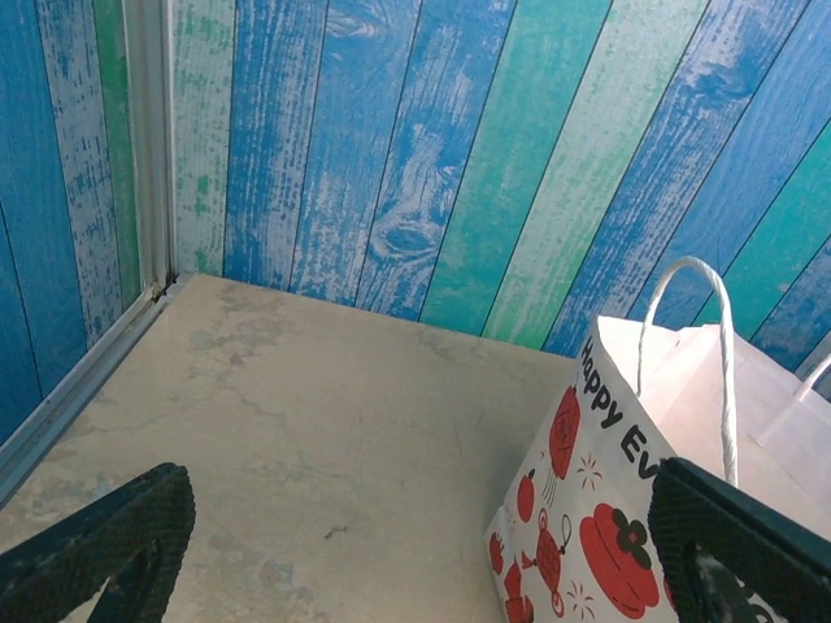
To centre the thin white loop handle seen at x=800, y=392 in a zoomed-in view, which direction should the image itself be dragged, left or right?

left

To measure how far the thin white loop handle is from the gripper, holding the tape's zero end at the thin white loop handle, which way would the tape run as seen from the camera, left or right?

left

